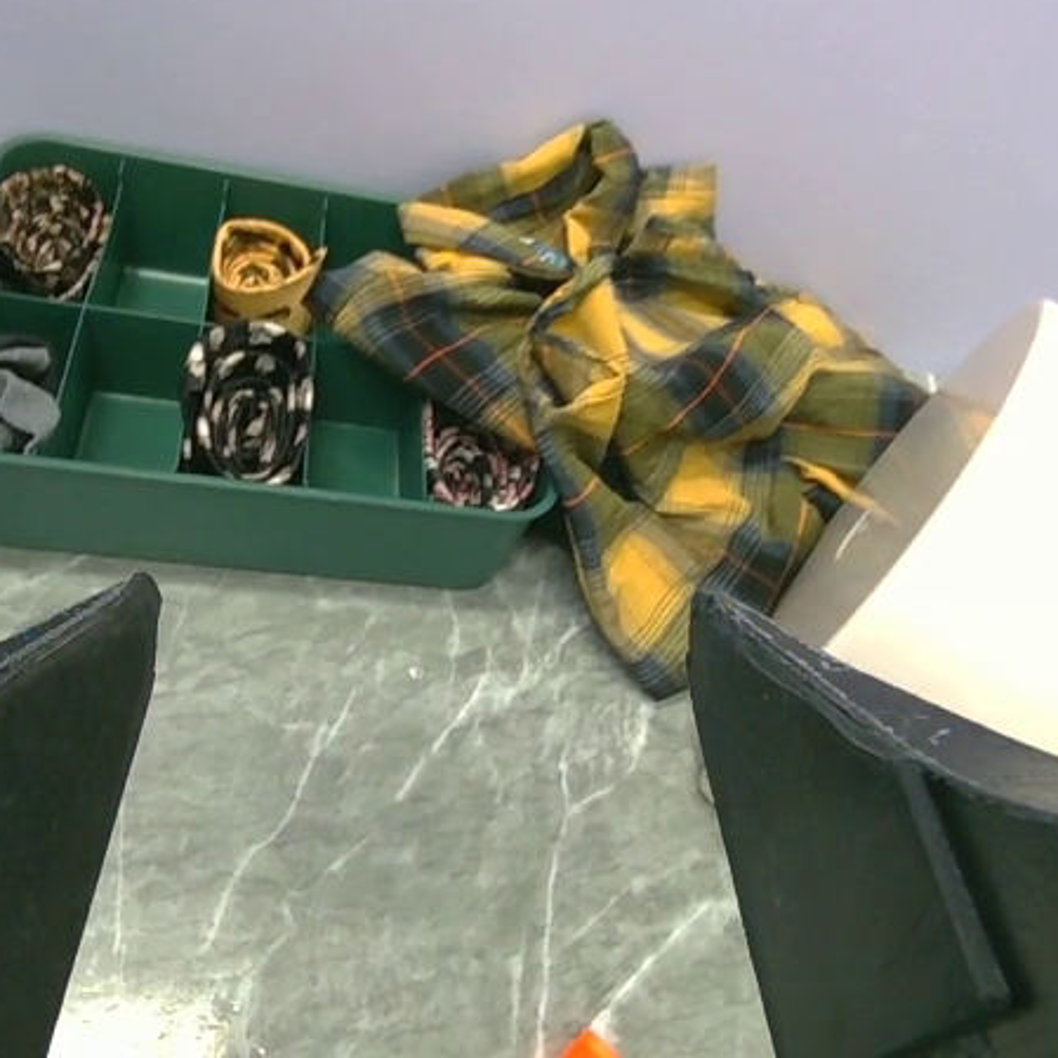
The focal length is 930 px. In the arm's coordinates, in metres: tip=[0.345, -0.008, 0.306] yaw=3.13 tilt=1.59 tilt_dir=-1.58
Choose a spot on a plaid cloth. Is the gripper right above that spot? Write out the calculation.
Plaid cloth: at (703, 411)
Going straight down, the gripper lands at: (265, 1002)
Offset right in the image ≈ 0.183 m
Offset up in the image ≈ 0.271 m
Image right, in the arm's axes = (cos(yaw), sin(yaw)) = (cos(3.13), sin(3.13)) = (-1.000, 0.012)
Image up, in the arm's axes = (-sin(yaw), cos(yaw)) = (-0.012, -1.000)
Move = offset right * image right + offset up * image up = 0.183 * (-1.000, 0.012) + 0.271 * (-0.012, -1.000) = (-0.186, -0.269) m
Goal = tip + move = (0.345, -0.008) + (-0.186, -0.269) = (0.159, -0.277) m
Length of the move = sqrt((-0.186)^2 + (-0.269)^2) = 0.327 m
Lined up (within 0.02 m)? 0.327 >= 0.02, so no
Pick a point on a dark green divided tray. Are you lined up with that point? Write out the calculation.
Dark green divided tray: at (100, 491)
Going straight down, the gripper lands at: (265, 1002)
Offset right in the image ≈ -0.106 m
Offset up in the image ≈ 0.185 m
Image right, in the arm's axes = (cos(yaw), sin(yaw)) = (cos(3.13), sin(3.13)) = (-1.000, 0.012)
Image up, in the arm's axes = (-sin(yaw), cos(yaw)) = (-0.012, -1.000)
Move = offset right * image right + offset up * image up = -0.106 * (-1.000, 0.012) + 0.185 * (-0.012, -1.000) = (0.104, -0.186) m
Goal = tip + move = (0.345, -0.008) + (0.104, -0.186) = (0.449, -0.194) m
Length of the move = sqrt(0.104^2 + (-0.186)^2) = 0.213 m
Lined up (within 0.02 m)? 0.213 >= 0.02, so no
